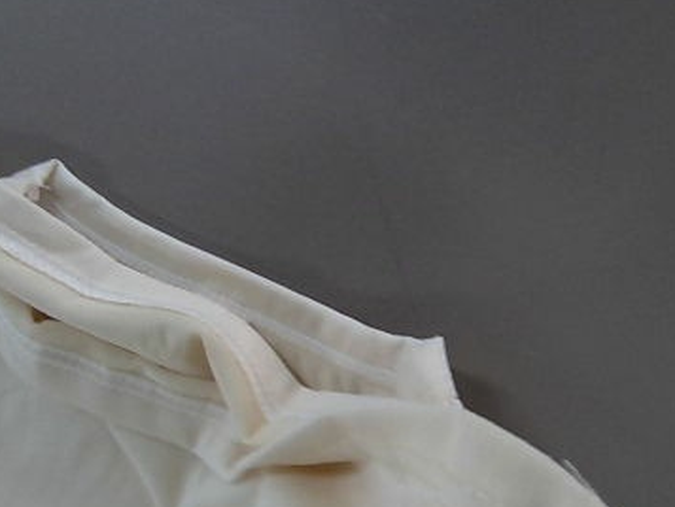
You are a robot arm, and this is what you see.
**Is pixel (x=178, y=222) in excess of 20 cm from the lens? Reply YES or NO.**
YES

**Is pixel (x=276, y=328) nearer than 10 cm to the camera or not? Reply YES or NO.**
NO

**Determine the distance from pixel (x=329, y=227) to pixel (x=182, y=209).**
5.1 cm

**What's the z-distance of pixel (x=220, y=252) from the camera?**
29.2 cm

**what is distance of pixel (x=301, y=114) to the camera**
28.5 cm

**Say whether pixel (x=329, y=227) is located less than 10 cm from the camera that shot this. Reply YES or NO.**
NO

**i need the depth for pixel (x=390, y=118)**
27.9 cm

